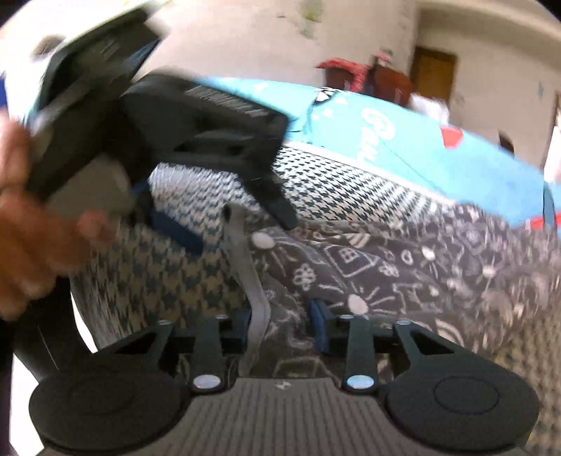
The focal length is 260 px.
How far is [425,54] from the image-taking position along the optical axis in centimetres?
292.0

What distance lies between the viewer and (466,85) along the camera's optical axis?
8.812ft

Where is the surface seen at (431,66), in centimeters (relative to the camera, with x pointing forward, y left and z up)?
(296.1, -238.3, 282.9)

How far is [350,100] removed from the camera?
21.48 inches

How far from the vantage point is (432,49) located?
9.134 ft

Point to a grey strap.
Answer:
(252,281)

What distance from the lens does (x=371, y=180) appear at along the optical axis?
47.3cm

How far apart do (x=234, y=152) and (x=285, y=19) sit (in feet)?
6.591

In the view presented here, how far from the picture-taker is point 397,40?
7.006 feet

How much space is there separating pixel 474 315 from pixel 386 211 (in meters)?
0.232

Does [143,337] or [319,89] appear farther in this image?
[319,89]

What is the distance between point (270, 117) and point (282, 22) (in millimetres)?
1987

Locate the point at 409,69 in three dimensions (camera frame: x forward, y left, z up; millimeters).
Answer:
(2570, -1661, 2274)

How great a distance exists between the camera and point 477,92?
2.597 metres

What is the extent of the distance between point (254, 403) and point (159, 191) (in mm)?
327

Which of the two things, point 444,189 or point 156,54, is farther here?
point 156,54

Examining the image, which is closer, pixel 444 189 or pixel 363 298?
pixel 363 298

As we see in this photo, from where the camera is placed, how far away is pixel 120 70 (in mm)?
82
